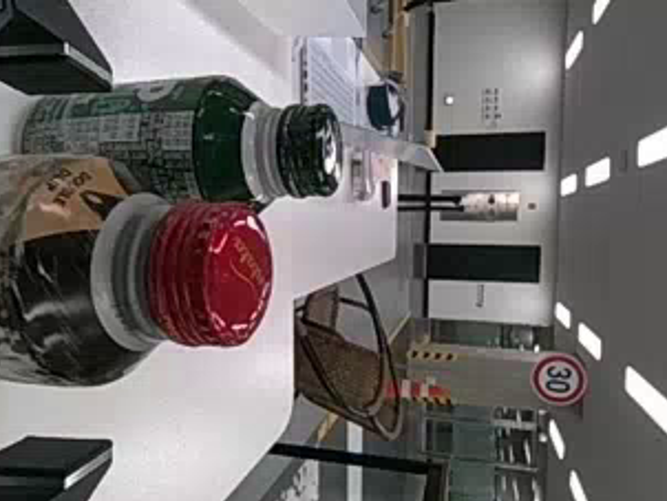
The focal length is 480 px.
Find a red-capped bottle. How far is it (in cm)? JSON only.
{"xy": [96, 270], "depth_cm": 12.0}
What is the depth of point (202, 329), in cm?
12.3
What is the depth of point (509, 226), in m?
9.859
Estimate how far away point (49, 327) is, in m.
0.119
